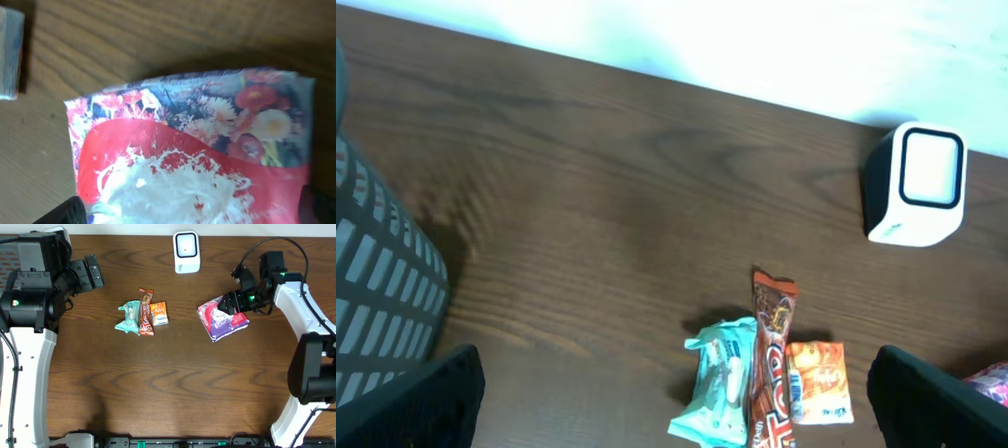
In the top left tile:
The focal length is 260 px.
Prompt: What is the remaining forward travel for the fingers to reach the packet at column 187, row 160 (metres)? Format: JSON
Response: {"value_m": 0.020}

